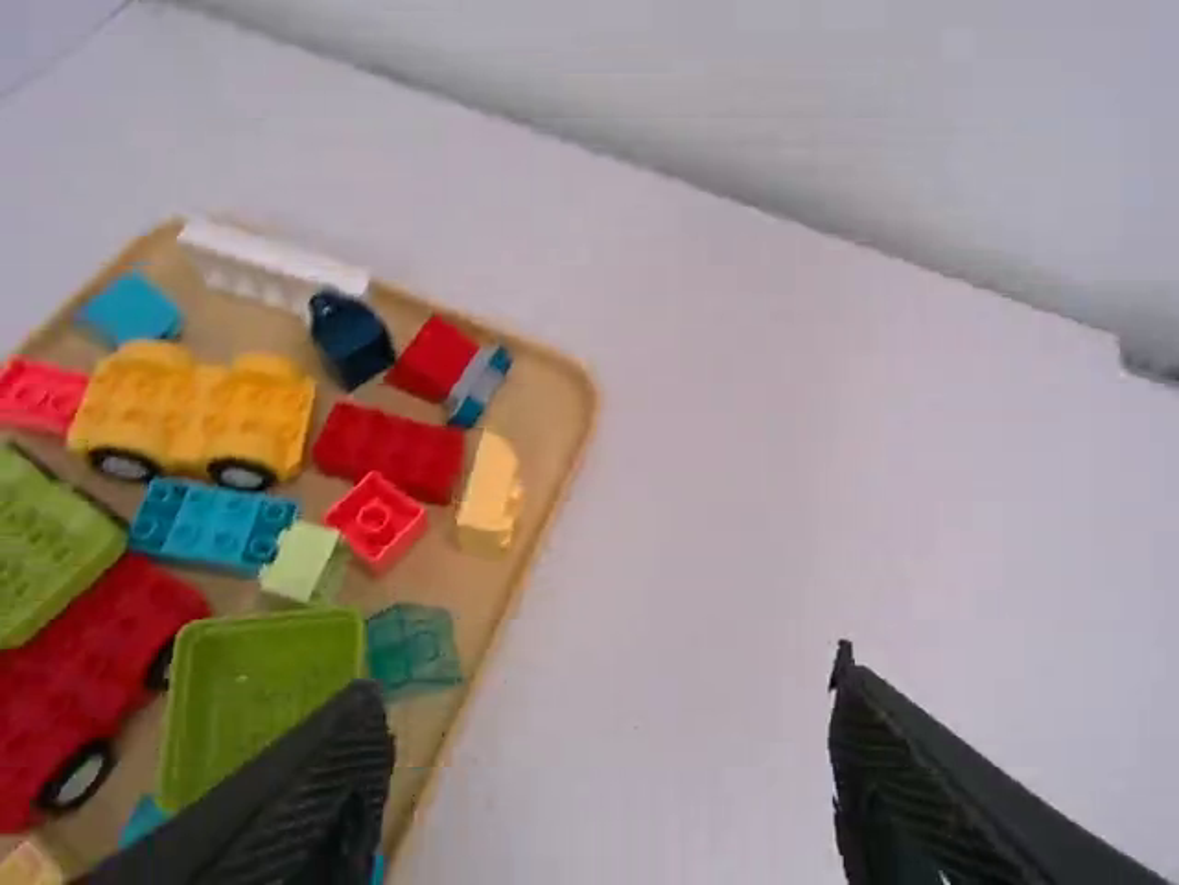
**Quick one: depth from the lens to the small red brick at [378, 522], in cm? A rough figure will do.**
Roughly 32 centimeters.

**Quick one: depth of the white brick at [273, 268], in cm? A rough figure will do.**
Roughly 35 centimeters.

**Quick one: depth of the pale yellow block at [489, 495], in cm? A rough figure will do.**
Roughly 32 centimeters.

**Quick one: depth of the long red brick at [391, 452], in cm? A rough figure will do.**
Roughly 33 centimeters.

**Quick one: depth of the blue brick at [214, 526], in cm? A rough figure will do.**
Roughly 30 centimeters.

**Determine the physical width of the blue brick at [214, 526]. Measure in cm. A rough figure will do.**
Roughly 4 centimeters.

